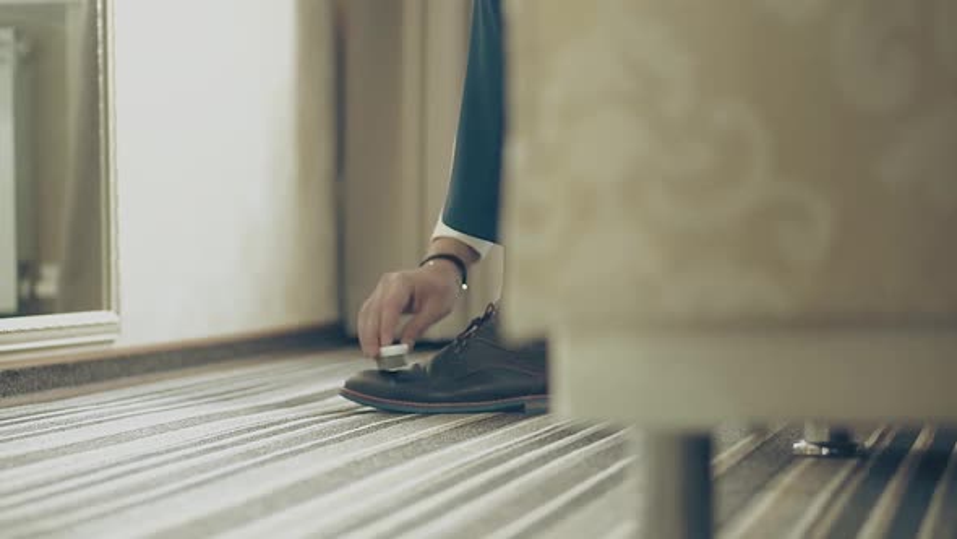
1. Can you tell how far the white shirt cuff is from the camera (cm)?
188.8 cm
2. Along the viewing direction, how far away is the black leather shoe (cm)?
187.9 cm
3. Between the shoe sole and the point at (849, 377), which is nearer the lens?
The point at (849, 377)
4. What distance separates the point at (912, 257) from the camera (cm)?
108.8 cm
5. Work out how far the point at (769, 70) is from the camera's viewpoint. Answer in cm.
108.7 cm
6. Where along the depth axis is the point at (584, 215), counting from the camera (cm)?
109.8 cm
